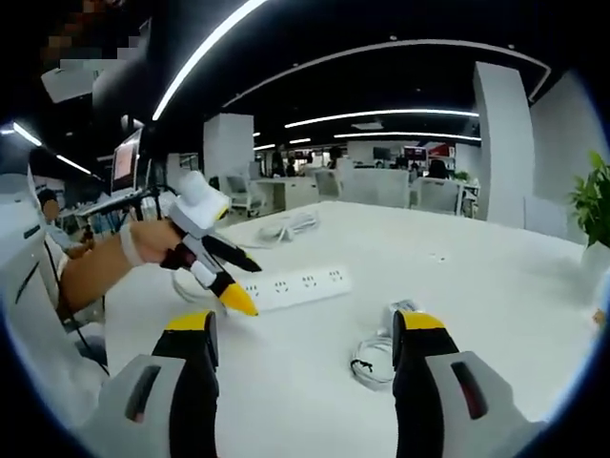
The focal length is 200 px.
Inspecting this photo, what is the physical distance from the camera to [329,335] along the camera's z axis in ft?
0.737

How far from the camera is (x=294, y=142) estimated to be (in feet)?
16.734

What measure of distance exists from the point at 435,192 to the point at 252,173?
354.8 cm

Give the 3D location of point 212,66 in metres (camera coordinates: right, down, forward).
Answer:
(-1.535, -2.701, 2.284)

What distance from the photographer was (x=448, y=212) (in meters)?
1.549

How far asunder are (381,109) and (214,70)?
143.84 inches

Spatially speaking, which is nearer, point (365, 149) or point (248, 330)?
point (248, 330)

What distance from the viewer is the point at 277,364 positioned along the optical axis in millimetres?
181

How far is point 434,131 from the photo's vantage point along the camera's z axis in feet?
12.783

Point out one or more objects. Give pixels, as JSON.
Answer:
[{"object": "bare desk", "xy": [496, 315]}, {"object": "charger", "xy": [395, 306]}]

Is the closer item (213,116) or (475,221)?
(475,221)

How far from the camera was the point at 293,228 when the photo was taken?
0.614 m

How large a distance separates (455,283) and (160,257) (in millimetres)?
498

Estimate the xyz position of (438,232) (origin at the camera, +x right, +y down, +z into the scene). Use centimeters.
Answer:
(45.8, 1.4, 57.6)

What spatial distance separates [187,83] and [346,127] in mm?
3956

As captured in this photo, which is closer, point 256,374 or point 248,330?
point 256,374

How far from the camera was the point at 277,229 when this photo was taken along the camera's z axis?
0.569m

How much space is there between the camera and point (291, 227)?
0.597m
